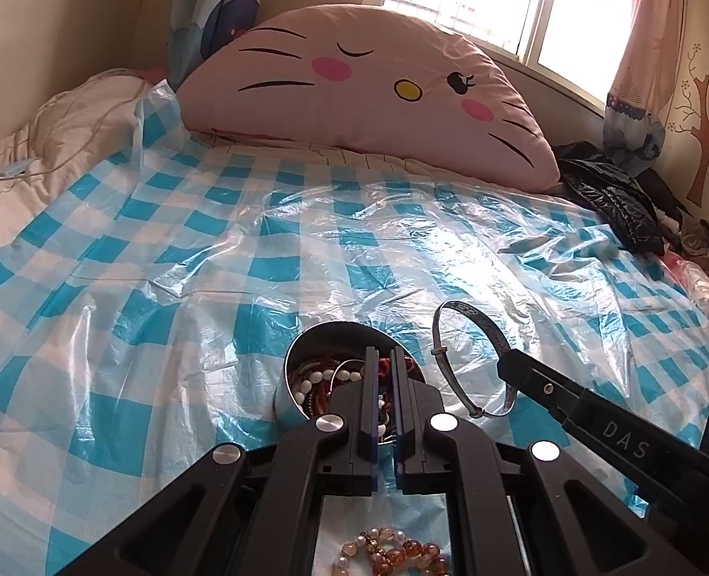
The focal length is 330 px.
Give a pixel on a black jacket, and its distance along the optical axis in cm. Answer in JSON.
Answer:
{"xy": [615, 199], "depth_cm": 74.5}

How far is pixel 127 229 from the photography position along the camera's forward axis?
353 millimetres

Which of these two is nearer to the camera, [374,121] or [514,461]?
[514,461]

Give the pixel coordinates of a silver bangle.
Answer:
[453,349]

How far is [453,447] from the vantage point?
0.069m

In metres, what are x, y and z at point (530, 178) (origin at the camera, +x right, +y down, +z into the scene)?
(0.494, -0.307, 0.803)

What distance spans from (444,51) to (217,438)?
955 millimetres

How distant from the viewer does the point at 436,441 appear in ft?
0.239

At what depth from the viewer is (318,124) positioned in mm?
729

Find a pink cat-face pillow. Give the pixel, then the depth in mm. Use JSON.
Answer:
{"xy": [365, 91], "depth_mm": 698}

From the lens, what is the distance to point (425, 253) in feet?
1.545

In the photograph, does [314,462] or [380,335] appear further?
[380,335]

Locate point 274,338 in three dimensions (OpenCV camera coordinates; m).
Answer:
(-0.066, 0.042, 0.267)

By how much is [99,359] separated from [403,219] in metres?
0.486

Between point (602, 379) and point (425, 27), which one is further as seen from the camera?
point (425, 27)

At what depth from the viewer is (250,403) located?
21.4 centimetres

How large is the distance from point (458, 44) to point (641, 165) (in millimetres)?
998

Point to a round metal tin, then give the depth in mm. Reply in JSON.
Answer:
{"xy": [295, 354], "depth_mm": 216}

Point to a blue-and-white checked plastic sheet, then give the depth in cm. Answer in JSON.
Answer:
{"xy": [220, 258], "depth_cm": 35.6}

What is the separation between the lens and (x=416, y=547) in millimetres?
149

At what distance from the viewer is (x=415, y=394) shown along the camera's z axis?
96 millimetres

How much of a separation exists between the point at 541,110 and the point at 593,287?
90.6cm
